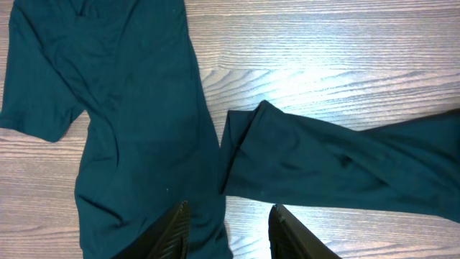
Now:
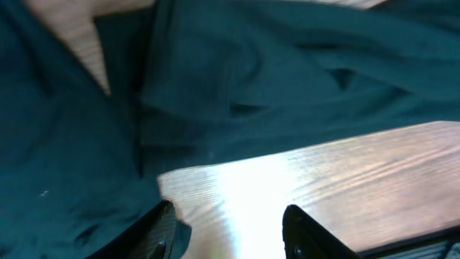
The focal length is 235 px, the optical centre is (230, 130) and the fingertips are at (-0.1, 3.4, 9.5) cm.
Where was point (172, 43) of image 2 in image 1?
[260, 126]
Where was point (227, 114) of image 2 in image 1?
[278, 166]
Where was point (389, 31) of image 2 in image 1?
[367, 143]
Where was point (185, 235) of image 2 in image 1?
[225, 257]
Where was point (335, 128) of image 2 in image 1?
[341, 194]
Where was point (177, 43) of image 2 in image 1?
[262, 126]
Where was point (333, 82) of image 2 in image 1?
[337, 162]
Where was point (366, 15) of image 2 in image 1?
[354, 133]
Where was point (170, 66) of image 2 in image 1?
[256, 135]
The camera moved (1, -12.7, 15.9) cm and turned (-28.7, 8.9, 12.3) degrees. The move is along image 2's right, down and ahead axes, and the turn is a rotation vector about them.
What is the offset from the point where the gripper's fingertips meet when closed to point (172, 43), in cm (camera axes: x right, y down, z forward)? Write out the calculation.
Match in image 1: (260, 126)
Lens distortion: small
With the camera's turn undone = (260, 126) rotated by (28.7, -8.9, -12.3) degrees = (209, -6)
Shift in y = -6 - 43 = -49 px
Pixels from centre = -6 - 130 = -136 px
Depth = (focal length * move down - pixels from centre * move ahead) / shift = (235 * (-12.7) - (-136) * 15.9) / (-49) = (-2984.5 - (-2162.4)) / (-49) = -822.1 / (-49) = 16.8 cm
Right of the camera = (x - centre x) * depth / focal length = (172 - 230) * 16.8 / 235 = -4.1 cm
Down from the camera = (y - centre y) * depth / focal length = (43 - 130) * 16.8 / 235 = -6.2 cm
Offset = (right, down, depth) - fingertips = (-4.1, -6.2, 16.8) - (-0.1, 3.4, 9.5) = (-4.0, -9.6, 7.3) cm
Between the fingers? no
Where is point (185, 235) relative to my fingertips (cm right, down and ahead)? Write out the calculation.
Match in image 1: (225, 257)
Lens distortion: small
With the camera's turn undone = (225, 257) rotated by (28.7, -8.9, -12.3) degrees = (203, 132)
Shift in y = 132 - 235 = -103 px
Pixels from centre = 132 - 130 = 2 px
Depth = (focal length * move down - pixels from centre * move ahead) / shift = (235 * (-12.7) - 2 * 15.9) / (-103) = (-2984.5 - 31.8) / (-103) = -3016.3 / (-103) = 29.3 cm
Right of the camera: about -5.7 cm
Down from the camera: about 13.2 cm
Offset = (right, down, depth) - fingertips = (-5.7, 13.2, 29.3) - (-0.1, 3.4, 9.5) = (-5.6, 9.8, 19.8) cm
Between the fingers? no
